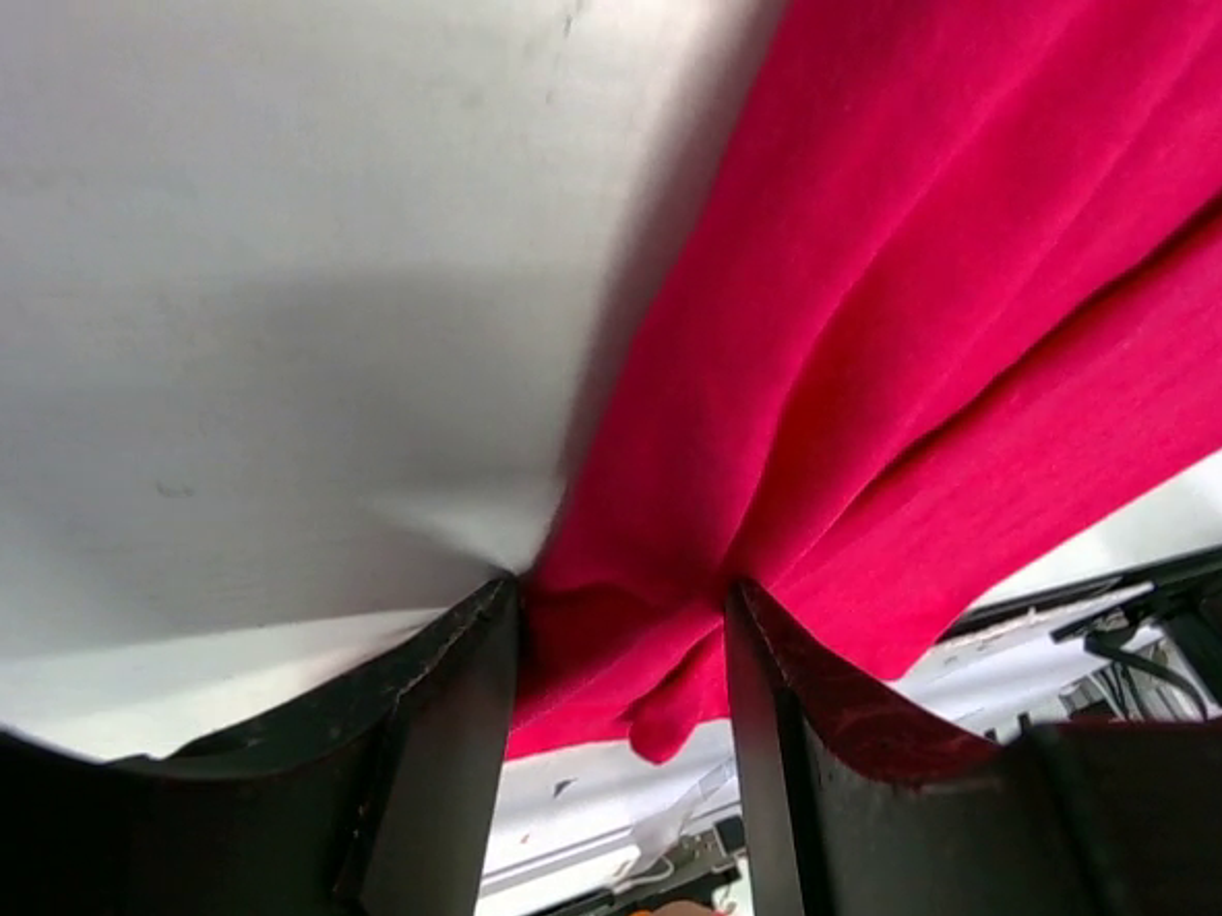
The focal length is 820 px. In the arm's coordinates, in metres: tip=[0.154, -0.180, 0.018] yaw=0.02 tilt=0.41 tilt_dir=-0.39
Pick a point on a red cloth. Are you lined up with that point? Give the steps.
Red cloth: pixel (999, 273)
Spot straight below the gripper: (614, 590)
Offset right in the picture: about 0.057 m
Offset up in the picture: about 0.058 m
Picture right, in the arm's axes = (cos(yaw), sin(yaw)) = (cos(0.02), sin(0.02)) = (1.000, 0.020)
Picture up, in the arm's axes = (-sin(yaw), cos(yaw)) = (-0.020, 1.000)
Move = offset right * picture right + offset up * picture up = 0.057 * (1.000, 0.020) + 0.058 * (-0.020, 1.000) = (0.056, 0.059) m
Target = tip + move = (0.154, -0.180) + (0.056, 0.059) = (0.210, -0.121) m
Length of the move = sqrt(0.056^2 + 0.059^2) = 0.081 m
Lined up (within 0.02 m)? 0.081 >= 0.02, so no
